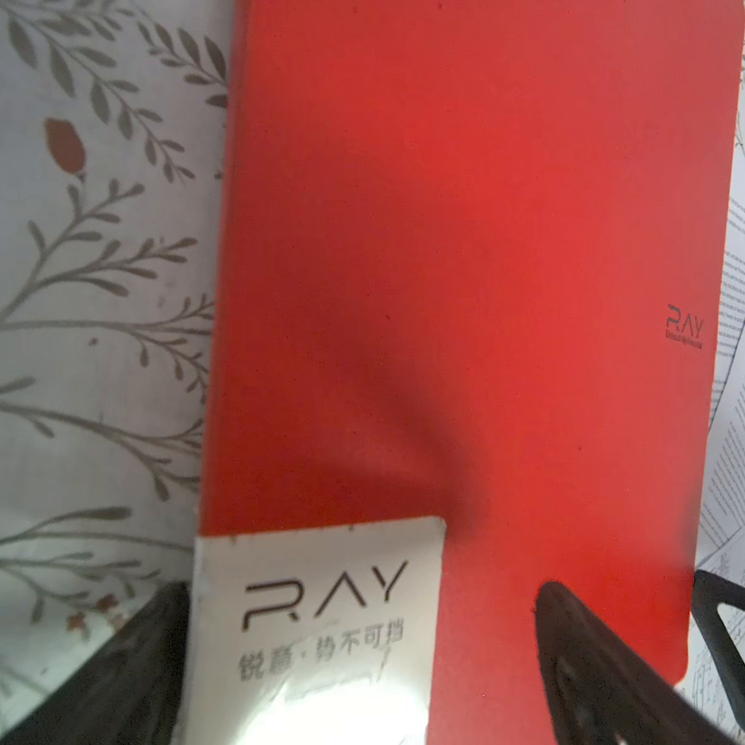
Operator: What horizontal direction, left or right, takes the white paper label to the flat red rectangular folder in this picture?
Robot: right
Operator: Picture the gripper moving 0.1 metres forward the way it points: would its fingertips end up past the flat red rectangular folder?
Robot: yes
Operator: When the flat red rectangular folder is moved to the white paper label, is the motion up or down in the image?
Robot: down
